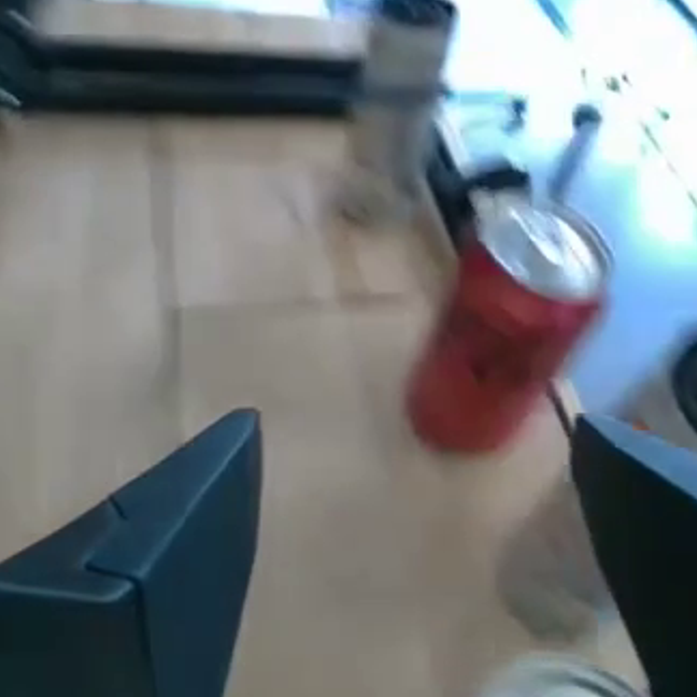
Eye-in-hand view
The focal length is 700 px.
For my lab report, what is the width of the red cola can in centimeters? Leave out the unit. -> 5.2
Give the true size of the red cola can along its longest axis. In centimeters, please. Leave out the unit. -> 12.4
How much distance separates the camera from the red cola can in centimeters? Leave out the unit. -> 26.3
